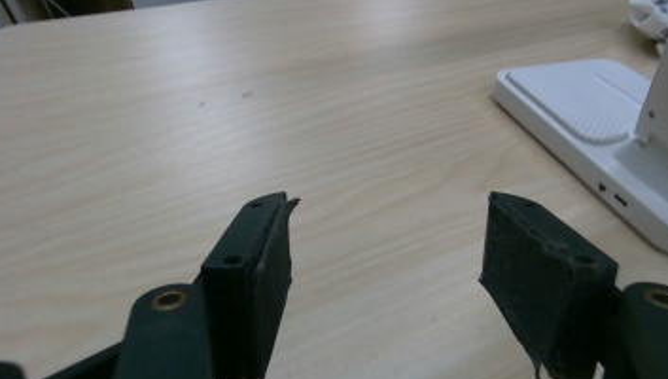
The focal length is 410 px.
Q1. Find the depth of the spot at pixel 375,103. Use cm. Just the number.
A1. 30.0

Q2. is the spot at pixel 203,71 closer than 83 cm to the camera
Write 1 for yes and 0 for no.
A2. 1

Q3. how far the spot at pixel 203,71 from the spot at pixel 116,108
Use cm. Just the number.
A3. 7.3

